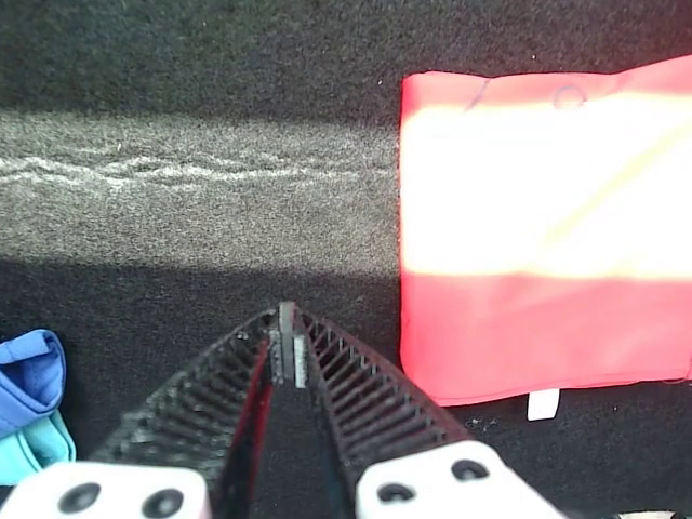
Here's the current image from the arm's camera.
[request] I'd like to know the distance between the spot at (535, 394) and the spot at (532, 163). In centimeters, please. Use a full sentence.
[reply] The segment joining the spot at (535, 394) and the spot at (532, 163) has a length of 11.8cm.
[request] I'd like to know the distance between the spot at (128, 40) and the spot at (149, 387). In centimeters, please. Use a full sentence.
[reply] The segment joining the spot at (128, 40) and the spot at (149, 387) has a length of 15.4cm.
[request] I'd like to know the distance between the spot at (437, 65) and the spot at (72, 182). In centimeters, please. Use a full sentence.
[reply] The segment joining the spot at (437, 65) and the spot at (72, 182) has a length of 15.7cm.
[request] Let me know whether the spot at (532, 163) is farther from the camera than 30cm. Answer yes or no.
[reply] No
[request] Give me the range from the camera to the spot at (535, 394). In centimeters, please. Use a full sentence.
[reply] The spot at (535, 394) lies at roughly 24.8cm from the camera.
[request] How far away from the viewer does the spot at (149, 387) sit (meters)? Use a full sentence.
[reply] The spot at (149, 387) sits 0.237m from the camera.
